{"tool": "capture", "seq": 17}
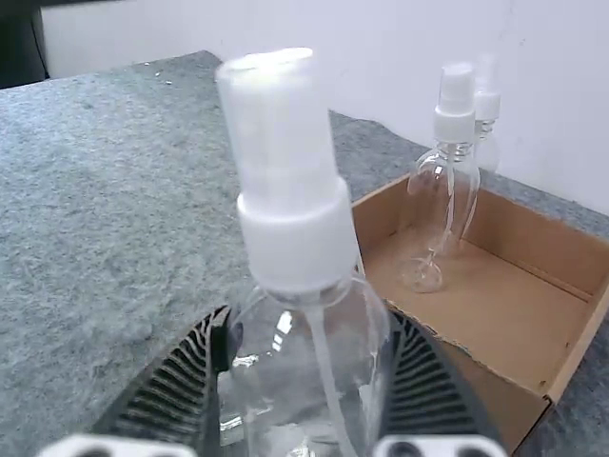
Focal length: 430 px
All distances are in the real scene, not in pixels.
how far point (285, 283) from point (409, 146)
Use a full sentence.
A straight line from point (285, 283) to point (409, 146) would be 0.437 meters long.
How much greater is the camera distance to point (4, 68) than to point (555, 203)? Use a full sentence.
Compared with point (555, 203), point (4, 68) is farther from the lens by 0.712 meters.
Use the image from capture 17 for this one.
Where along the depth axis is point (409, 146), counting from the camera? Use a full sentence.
Point (409, 146) sits 0.502 meters from the camera.
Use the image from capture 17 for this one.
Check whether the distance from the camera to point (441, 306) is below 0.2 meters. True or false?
False
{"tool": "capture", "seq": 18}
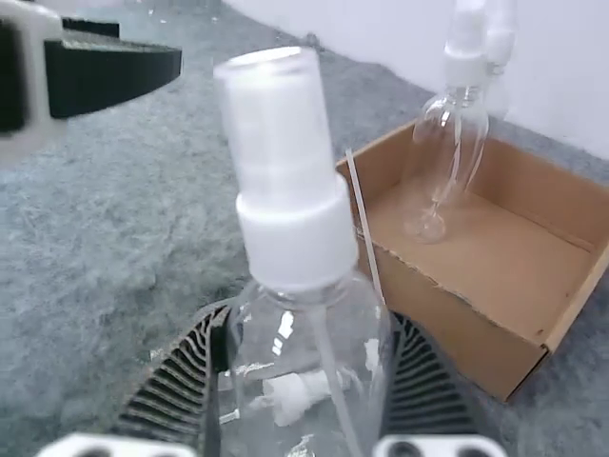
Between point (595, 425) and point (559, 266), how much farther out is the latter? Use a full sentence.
The range offset of point (559, 266) beyond point (595, 425) is 0.077 meters.
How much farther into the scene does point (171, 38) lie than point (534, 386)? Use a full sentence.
The depth gap between point (534, 386) and the farther point (171, 38) is 0.306 meters.
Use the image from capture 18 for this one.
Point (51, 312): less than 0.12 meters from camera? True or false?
False
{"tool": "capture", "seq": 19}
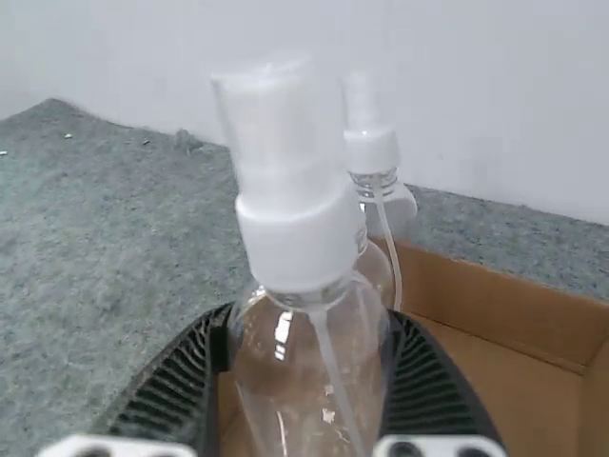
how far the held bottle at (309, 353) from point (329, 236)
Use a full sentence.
Point (329, 236) lies at a distance from the held bottle at (309, 353) of about 0.032 meters.
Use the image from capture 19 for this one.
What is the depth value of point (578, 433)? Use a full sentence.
Point (578, 433) appears at a camera distance of 0.193 meters.
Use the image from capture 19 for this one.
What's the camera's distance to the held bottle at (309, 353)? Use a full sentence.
Seen from the camera, the held bottle at (309, 353) lies at a depth of 0.100 meters.
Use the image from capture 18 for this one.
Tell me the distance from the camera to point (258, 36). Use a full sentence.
Point (258, 36) appears at a camera distance of 0.565 meters.
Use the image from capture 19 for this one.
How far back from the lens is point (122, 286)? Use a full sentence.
Point (122, 286) lies at roughly 0.292 meters from the camera.
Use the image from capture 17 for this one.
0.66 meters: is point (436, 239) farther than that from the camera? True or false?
False
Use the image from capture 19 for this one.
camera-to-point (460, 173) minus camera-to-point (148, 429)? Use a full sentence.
From the viewpoint, point (460, 173) is farther than point (148, 429) by approximately 0.281 meters.
